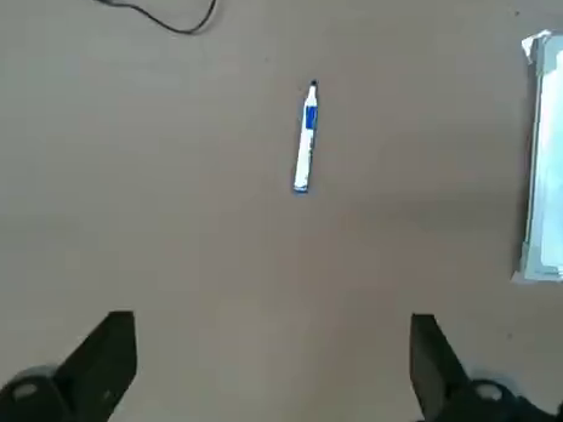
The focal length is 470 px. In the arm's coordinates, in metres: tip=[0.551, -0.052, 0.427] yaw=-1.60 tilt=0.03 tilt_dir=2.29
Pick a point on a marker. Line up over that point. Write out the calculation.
Marker: at (305, 138)
Going straight down, the gripper lands at: (307, 158)
Offset right in the image ~ -0.003 m
Offset up in the image ~ 0.024 m
Image right, in the arm's axes = (cos(yaw), sin(yaw)) = (cos(-1.60), sin(-1.60)) = (-0.029, -1.000)
Image up, in the arm's axes = (-sin(yaw), cos(yaw)) = (1.000, -0.029)
Move = offset right * image right + offset up * image up = -0.003 * (-0.029, -1.000) + 0.024 * (1.000, -0.029) = (0.024, 0.002) m
New position = tip + move = (0.551, -0.052) + (0.024, 0.002) = (0.575, -0.050) m
Distance to move = sqrt(0.024**2 + 0.002**2) = 0.024 m
Lined up before moving (within 0.02 m)? 0.024 >= 0.02, so no
